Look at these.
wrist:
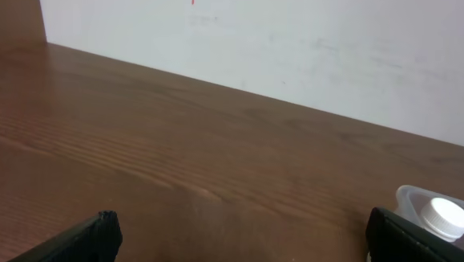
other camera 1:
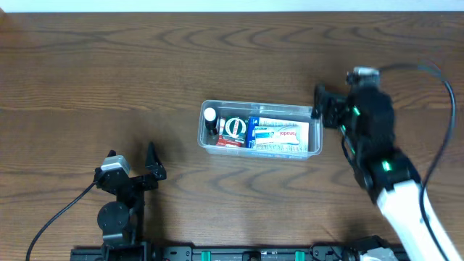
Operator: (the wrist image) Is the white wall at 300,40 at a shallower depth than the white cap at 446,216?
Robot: no
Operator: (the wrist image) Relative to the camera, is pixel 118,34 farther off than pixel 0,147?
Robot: yes
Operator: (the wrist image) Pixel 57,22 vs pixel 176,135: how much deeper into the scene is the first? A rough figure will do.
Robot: about 224 millimeters
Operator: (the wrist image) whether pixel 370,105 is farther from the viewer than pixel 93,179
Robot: yes
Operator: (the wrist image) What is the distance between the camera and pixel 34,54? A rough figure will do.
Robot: about 602 millimeters
